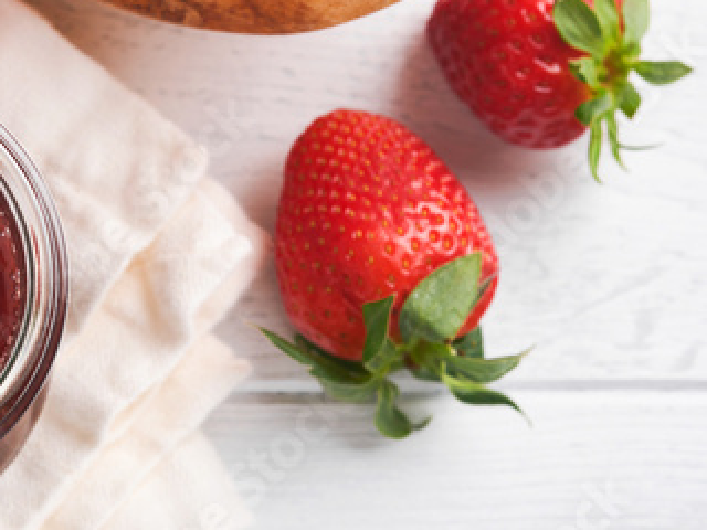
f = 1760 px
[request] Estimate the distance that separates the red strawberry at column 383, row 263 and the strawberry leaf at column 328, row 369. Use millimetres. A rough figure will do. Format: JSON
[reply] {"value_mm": 25}
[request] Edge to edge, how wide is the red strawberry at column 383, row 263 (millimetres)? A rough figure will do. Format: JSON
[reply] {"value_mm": 41}
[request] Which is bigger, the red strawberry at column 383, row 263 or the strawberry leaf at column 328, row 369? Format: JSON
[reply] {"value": "red strawberry"}
